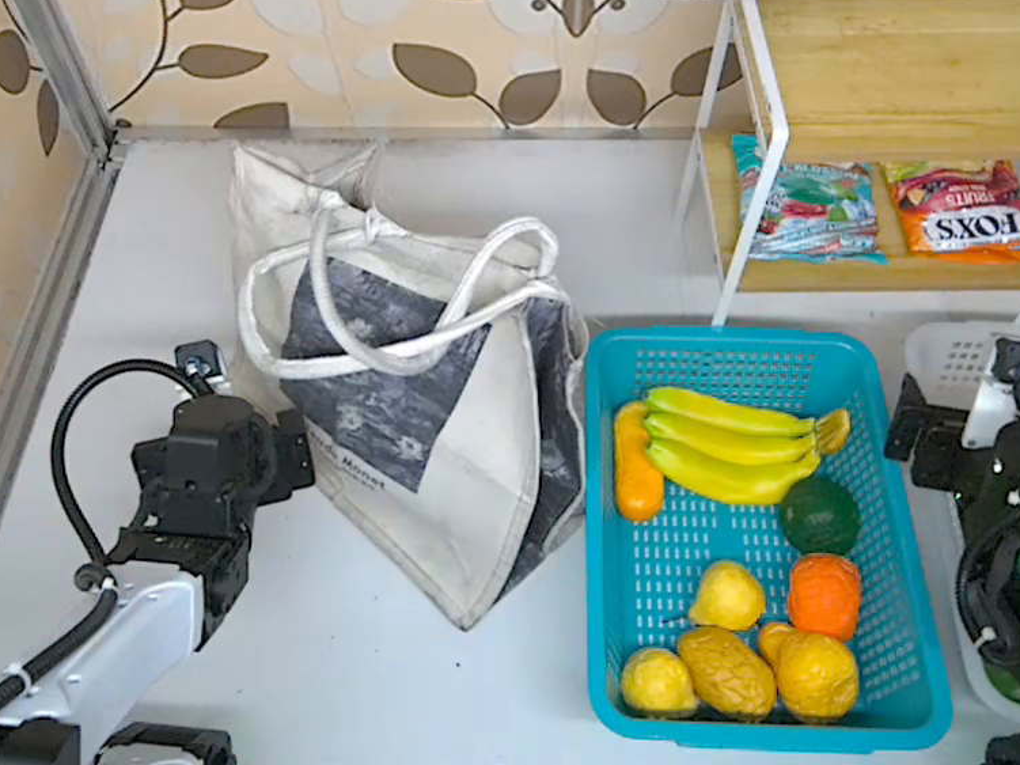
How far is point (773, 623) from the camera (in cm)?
83.4
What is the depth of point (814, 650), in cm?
78.6
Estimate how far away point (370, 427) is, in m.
0.85
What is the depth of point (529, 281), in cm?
79.6
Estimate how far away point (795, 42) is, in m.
0.84
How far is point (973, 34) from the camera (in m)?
0.85
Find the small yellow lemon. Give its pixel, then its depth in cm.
(655, 681), 77.9 cm
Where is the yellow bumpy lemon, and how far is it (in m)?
(724, 667), 0.791 m
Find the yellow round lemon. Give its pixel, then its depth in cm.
(818, 673), 77.5 cm
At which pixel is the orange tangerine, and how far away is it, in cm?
(826, 593), 81.8 cm
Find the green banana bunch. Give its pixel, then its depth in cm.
(709, 446), 91.6 cm
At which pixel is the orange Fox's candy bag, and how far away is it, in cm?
(954, 214), 91.0 cm
